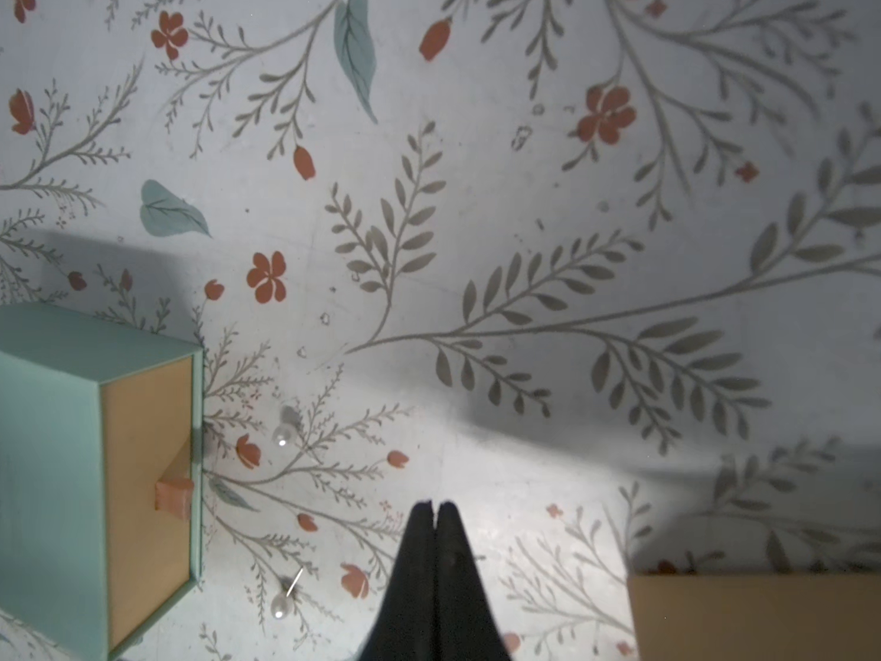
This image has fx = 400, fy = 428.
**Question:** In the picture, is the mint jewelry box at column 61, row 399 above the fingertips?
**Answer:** Yes.

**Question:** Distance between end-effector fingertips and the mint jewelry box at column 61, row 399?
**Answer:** 114 mm, roughly.

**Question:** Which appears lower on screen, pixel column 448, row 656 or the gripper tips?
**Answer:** Pixel column 448, row 656 is lower in the image.

